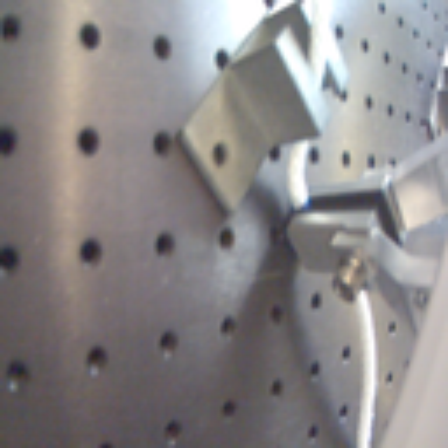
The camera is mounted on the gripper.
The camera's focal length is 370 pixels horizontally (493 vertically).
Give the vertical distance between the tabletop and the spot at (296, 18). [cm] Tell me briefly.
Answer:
Its height is 2.3cm.
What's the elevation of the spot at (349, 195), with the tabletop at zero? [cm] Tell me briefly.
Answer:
Its height is 3.3cm.
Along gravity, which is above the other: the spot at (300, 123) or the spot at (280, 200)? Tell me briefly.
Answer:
The spot at (300, 123) is higher.
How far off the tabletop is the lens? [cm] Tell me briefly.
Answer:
It's 10.6cm up.
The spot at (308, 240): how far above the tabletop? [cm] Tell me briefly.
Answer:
It's 1.9cm up.
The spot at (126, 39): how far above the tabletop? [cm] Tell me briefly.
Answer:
Its height is 0.0cm.
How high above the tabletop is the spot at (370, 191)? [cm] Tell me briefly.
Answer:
Its height is 4.3cm.
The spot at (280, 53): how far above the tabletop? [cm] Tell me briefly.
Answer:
Its height is 2.8cm.
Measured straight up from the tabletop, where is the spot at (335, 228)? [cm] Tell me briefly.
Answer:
Its height is 3.4cm.
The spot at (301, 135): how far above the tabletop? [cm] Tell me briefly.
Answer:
Its height is 2.0cm.
